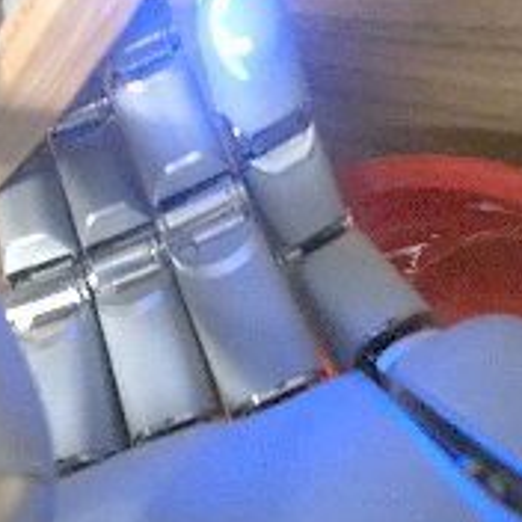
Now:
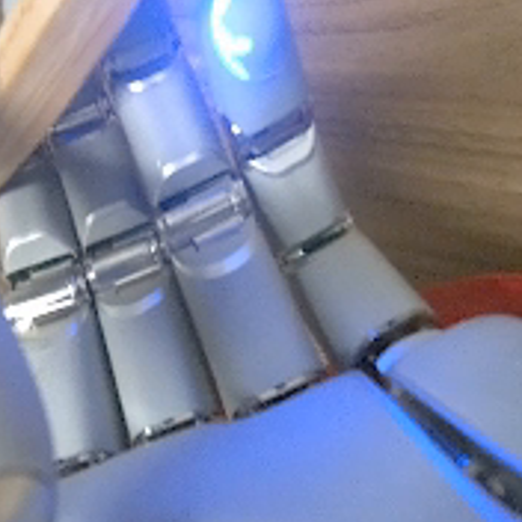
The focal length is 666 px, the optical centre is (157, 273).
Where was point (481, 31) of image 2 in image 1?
out of view
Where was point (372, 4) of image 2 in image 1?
out of view
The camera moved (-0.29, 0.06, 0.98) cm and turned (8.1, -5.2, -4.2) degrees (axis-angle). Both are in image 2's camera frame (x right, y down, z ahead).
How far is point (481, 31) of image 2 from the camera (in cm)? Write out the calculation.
Match in image 1: out of view, so can't triangulate
Depth by eye ~ 18.6 cm
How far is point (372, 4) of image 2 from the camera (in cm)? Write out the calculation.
Match in image 1: out of view, so can't triangulate
Depth by eye ~ 21.2 cm
